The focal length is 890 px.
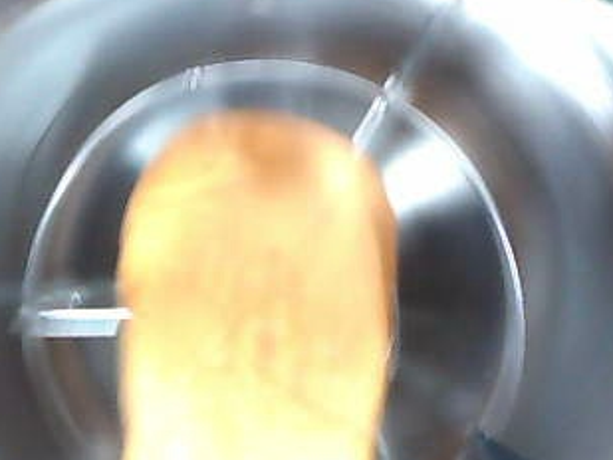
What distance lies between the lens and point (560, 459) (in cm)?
18.1

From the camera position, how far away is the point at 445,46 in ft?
0.525

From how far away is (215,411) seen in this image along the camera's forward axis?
153 mm

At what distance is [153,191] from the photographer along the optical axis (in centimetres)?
15.8

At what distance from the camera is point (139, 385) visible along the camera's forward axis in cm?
15.5

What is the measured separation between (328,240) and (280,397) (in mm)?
28

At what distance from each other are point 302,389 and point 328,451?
0.038 ft

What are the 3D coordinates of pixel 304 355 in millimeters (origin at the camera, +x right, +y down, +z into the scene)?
(0, 22, 152)

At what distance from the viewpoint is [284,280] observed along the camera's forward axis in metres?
0.154

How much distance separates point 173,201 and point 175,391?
1.31 inches

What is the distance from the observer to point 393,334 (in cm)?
15.6

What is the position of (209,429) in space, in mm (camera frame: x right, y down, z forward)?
(-17, 35, 153)

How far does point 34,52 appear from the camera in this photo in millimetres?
163

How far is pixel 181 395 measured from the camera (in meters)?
0.153

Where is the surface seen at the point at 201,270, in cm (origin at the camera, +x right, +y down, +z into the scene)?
(-1.8, 0.7, 15.5)
